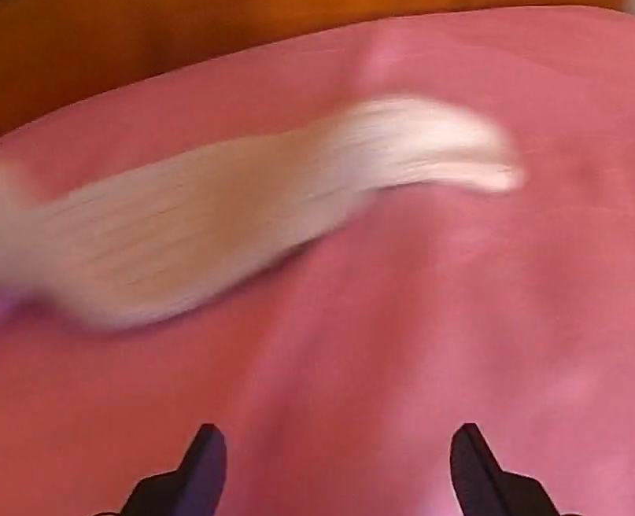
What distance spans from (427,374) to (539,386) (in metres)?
0.046

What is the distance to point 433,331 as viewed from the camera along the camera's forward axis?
0.193 metres

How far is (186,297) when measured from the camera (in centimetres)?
20.9

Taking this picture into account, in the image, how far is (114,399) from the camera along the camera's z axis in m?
0.181

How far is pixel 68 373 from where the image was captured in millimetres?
193

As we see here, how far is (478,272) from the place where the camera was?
0.703 ft

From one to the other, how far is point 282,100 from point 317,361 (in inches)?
9.34

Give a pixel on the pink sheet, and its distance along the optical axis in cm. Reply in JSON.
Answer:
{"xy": [570, 340], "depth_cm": 18.5}

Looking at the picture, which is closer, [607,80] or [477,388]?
[477,388]

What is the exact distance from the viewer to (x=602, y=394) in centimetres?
16.7

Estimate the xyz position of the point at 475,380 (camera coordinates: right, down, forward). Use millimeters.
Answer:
(61, 46, 176)

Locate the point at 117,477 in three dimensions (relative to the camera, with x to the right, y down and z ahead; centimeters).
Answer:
(-7.5, 7.9, 15.6)

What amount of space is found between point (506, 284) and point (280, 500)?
13.5 cm

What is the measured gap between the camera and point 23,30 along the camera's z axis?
1.300 ft

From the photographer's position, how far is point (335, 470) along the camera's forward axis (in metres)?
0.155

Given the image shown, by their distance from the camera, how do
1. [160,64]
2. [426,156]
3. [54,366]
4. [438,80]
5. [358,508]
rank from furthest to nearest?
[160,64], [438,80], [426,156], [54,366], [358,508]

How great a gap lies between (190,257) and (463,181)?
0.492 ft

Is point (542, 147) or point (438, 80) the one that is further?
point (438, 80)
